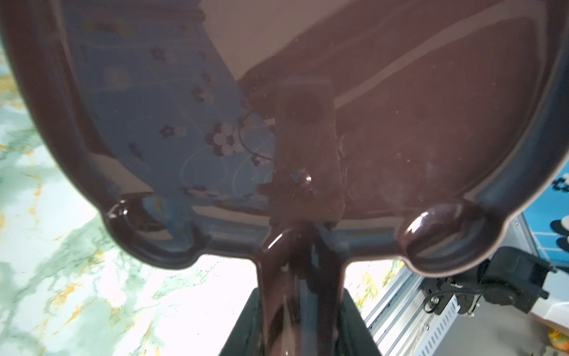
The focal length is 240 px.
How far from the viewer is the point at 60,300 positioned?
269 millimetres

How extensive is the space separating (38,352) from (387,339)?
1.580ft

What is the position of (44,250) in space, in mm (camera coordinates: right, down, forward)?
(-250, 70, 266)

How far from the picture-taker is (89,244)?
0.280m

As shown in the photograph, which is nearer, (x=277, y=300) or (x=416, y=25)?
(x=416, y=25)

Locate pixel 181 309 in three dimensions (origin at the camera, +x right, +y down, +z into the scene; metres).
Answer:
(-0.128, 0.152, 0.311)

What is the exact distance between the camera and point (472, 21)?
53 millimetres

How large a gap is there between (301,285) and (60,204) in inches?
12.43

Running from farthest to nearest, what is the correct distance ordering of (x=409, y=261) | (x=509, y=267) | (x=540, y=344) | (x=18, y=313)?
(x=540, y=344)
(x=509, y=267)
(x=18, y=313)
(x=409, y=261)

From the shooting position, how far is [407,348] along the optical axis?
1.481 ft

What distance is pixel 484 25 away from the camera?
53 millimetres

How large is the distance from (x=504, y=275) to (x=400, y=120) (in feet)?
1.565

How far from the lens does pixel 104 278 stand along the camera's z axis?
0.930 ft

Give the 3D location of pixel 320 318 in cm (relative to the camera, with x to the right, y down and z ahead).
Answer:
(1.1, 4.0, 7.3)

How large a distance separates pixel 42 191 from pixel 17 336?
0.434 feet

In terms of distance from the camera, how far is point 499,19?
0.052 metres

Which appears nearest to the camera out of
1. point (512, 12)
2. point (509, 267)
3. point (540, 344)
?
point (512, 12)

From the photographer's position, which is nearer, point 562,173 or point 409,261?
point 409,261

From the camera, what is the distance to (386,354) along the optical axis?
43.0cm

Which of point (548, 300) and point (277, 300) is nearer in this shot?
point (277, 300)

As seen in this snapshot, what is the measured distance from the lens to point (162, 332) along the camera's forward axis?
0.991ft

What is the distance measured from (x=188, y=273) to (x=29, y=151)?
0.689 feet

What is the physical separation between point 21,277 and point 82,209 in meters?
0.075
